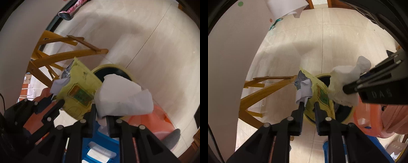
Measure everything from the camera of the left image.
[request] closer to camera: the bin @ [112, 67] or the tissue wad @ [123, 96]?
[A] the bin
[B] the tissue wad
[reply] B
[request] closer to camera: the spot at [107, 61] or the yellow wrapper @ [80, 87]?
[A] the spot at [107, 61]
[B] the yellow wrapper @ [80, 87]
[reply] B
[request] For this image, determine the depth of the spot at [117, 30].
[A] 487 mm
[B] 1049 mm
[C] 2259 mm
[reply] A
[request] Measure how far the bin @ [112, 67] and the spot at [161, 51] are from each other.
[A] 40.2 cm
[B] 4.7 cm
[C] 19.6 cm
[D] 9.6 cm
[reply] A
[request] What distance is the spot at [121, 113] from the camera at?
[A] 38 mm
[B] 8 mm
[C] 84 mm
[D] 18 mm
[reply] C
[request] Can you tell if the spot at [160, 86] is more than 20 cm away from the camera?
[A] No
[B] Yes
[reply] B
